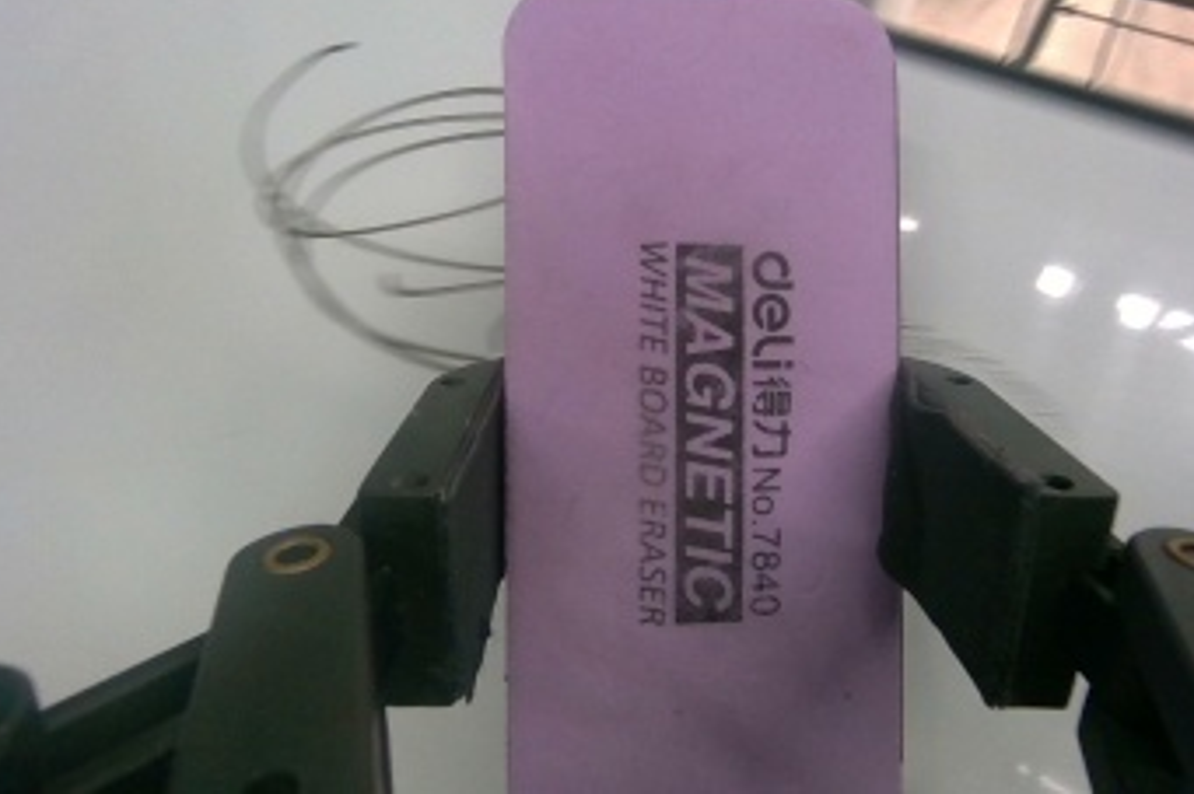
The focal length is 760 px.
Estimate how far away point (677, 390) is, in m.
0.09
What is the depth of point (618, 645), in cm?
9.2
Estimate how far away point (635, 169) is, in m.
0.09
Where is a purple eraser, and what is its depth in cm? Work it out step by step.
Location: (705, 204)
Opposite edges: (509, 389), (891, 387)
Span in the image = √((891 - 509)² + (389 - 387)²) = 382 px
Physical span ≈ 4.6 cm
Depth = focal length · physical span / span in the image = 760 · 4.6 / 382 = 9.2 cm
